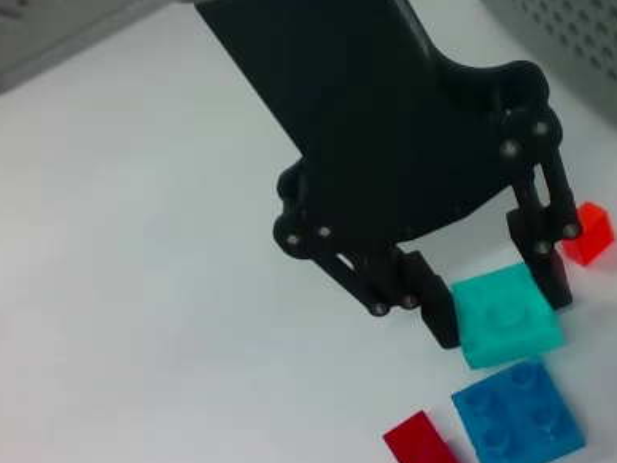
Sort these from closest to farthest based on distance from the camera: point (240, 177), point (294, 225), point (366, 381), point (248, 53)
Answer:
point (248, 53), point (294, 225), point (366, 381), point (240, 177)

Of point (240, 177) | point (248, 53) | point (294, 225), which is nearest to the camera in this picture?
point (248, 53)

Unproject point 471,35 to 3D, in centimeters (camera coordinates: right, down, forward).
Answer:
(7.5, -9.1, 44.2)

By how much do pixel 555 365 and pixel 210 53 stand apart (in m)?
0.29

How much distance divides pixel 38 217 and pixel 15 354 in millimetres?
87

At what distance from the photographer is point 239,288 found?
0.40 metres

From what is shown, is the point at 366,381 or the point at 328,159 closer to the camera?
the point at 328,159

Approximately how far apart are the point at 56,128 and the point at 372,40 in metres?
0.36

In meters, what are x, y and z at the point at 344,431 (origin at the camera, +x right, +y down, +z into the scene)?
(0.012, 0.068, 0.329)

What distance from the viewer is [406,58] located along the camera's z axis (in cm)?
21.9

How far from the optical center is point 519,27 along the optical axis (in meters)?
0.40

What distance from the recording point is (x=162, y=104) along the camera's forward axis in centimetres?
51.3

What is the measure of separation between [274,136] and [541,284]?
186 millimetres

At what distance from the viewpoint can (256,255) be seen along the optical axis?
405 millimetres

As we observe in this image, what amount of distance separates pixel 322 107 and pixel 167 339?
192 mm

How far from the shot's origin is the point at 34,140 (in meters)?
0.54

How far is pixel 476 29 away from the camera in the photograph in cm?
44.3

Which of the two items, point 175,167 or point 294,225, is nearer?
point 294,225

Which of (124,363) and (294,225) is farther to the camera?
(124,363)

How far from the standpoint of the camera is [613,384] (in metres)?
0.30

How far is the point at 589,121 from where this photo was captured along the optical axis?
1.232ft

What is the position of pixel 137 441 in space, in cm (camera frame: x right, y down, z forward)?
(-6.4, 7.8, 36.6)

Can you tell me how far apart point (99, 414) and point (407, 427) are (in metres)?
0.14
